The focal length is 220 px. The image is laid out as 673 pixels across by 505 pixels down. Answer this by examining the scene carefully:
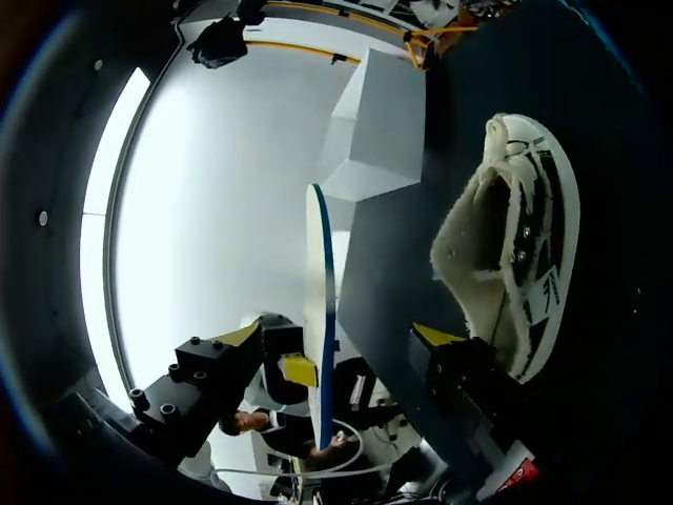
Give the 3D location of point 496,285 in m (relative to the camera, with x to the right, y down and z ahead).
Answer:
(0.150, 0.033, 0.169)

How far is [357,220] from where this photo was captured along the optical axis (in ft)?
2.279

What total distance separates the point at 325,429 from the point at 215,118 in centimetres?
187.8

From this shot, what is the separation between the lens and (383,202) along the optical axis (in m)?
0.524

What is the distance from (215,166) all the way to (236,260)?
0.688 m

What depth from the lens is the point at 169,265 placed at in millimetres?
1246

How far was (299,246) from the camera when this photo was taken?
149.9 centimetres

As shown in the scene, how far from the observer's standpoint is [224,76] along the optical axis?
1.280 meters

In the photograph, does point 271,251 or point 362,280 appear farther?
point 271,251

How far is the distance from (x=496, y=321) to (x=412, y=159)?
30.7 centimetres

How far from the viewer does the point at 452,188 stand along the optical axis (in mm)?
288

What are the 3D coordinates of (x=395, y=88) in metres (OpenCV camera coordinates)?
(0.116, -0.321, 0.347)

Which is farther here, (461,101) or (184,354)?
(461,101)

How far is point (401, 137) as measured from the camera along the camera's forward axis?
1.172 ft

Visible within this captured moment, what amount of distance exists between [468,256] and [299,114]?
168.8 centimetres

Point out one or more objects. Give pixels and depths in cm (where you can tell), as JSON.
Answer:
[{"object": "insole", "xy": [321, 305]}, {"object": "sneaker", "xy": [516, 253], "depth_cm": 10.0}]

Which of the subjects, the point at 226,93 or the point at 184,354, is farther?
the point at 226,93

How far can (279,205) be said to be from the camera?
4.763 ft
